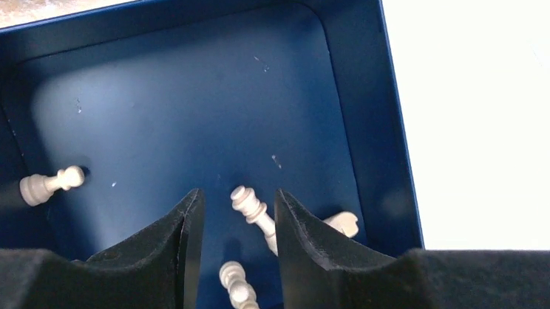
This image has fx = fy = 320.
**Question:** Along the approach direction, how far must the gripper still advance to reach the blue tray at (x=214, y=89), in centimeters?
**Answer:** The blue tray at (x=214, y=89): 6.7 cm.

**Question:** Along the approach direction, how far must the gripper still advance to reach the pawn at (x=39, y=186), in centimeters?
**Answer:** The pawn at (x=39, y=186): 0.8 cm.

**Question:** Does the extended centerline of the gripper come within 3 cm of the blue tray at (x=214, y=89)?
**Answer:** Yes

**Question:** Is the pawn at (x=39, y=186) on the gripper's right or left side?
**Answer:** Should be left.

